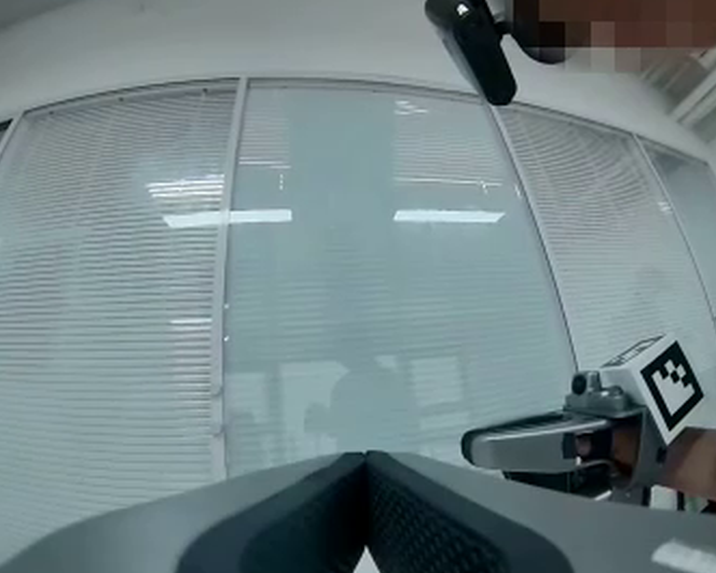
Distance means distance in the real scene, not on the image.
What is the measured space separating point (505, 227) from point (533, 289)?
0.814ft

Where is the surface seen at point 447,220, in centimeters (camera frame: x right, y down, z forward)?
(30.2, -22.5, 106.3)

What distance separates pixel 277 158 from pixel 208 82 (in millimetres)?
539

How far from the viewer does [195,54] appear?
47.81 inches

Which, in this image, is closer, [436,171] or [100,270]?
[100,270]

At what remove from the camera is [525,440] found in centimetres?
20.1

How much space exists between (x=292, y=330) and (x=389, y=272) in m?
0.33

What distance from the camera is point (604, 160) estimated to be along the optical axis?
137.1 centimetres

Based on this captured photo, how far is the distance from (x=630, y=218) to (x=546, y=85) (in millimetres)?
907

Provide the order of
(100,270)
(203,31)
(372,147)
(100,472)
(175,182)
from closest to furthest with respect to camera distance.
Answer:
(100,472), (100,270), (175,182), (372,147), (203,31)

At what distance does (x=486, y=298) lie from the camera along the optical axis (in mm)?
977

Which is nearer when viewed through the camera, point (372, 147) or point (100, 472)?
point (100, 472)

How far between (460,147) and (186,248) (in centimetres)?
106.3

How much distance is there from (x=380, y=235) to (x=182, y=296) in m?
0.61

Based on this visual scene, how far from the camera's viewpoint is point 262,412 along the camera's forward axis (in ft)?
2.54

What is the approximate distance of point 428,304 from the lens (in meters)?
0.94

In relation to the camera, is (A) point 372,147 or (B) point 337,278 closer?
(B) point 337,278

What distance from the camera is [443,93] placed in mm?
1324

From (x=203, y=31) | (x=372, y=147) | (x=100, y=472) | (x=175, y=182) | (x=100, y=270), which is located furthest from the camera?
(x=203, y=31)

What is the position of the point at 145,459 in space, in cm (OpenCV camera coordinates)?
(-54.7, 44.0, 69.1)

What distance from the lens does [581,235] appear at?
114.3cm

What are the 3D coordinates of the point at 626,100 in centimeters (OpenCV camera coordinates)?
(188.5, -134.7, 169.9)

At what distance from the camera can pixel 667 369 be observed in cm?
18.6
